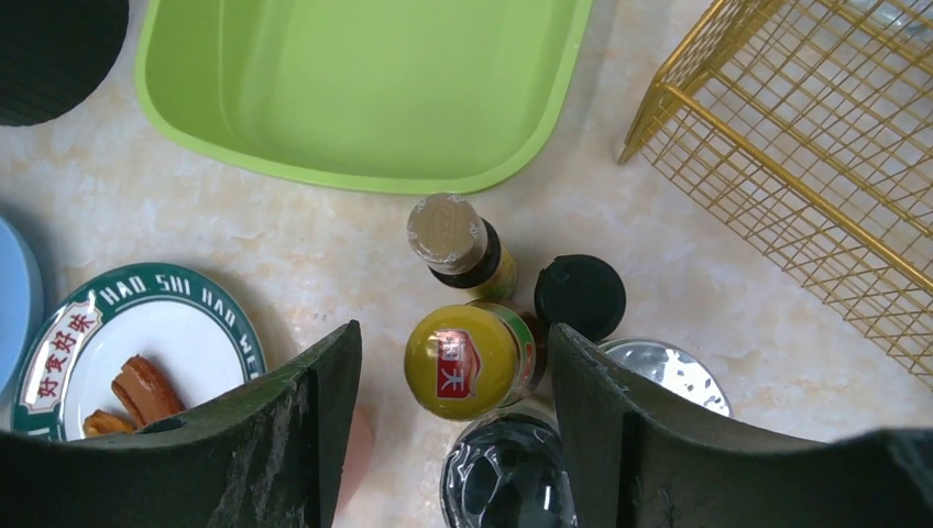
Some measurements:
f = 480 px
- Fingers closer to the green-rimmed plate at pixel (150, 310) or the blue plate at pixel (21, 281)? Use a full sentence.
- Comparing distances from the fingertips to the blue plate at pixel (21, 281) and to the green-rimmed plate at pixel (150, 310), the shorter one belongs to the green-rimmed plate.
